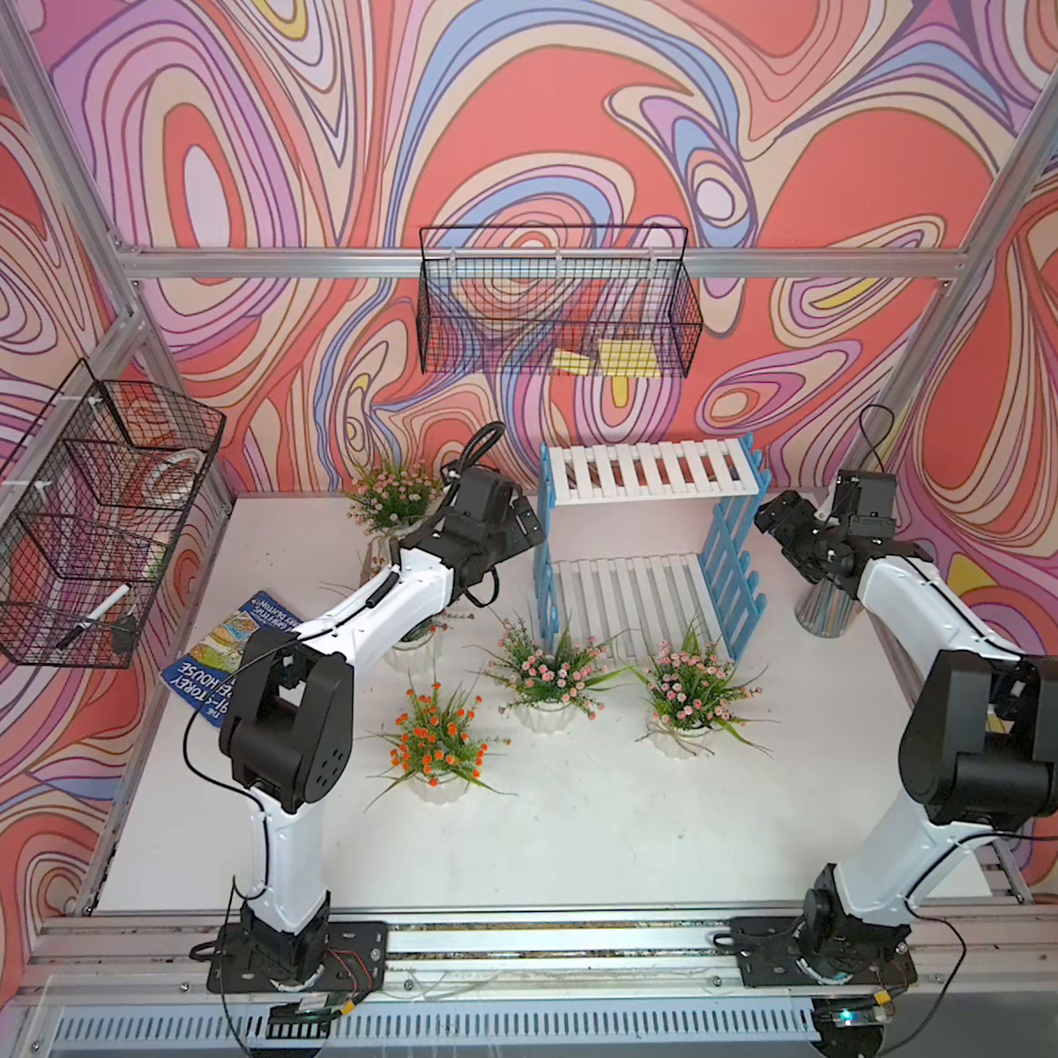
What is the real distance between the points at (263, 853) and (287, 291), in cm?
77.3
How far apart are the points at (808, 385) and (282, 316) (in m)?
0.872
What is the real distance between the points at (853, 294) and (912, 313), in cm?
10.4
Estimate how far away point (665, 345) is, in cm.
92.6
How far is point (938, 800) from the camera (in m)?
0.497
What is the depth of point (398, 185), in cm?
86.3
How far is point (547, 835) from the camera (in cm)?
84.0
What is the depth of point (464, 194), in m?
0.875
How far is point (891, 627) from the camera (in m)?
0.627
